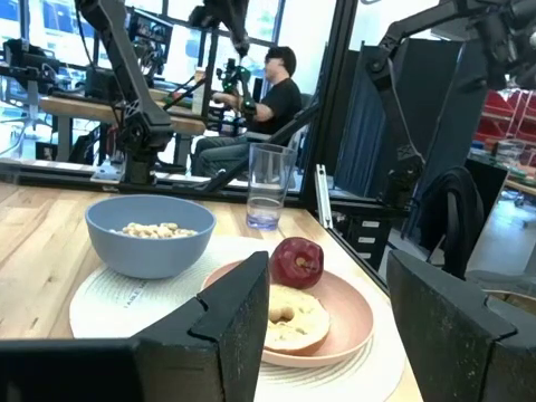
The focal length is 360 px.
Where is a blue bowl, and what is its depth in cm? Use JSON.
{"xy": [144, 258], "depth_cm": 39.1}
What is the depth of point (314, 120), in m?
0.81
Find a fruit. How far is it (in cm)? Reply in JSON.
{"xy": [296, 260], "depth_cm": 42.7}
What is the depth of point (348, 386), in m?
0.32
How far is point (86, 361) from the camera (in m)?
0.04
